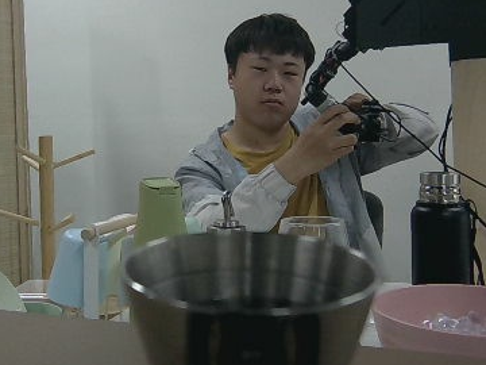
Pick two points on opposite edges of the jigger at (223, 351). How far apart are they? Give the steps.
Physical size ≈ 5.5 cm
Edge pixels: (145, 351), (353, 351)
Size in pixels = 353 - 145 = 208 px
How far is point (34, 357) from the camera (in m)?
0.513
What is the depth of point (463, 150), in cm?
103.8
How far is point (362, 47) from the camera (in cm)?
110.6
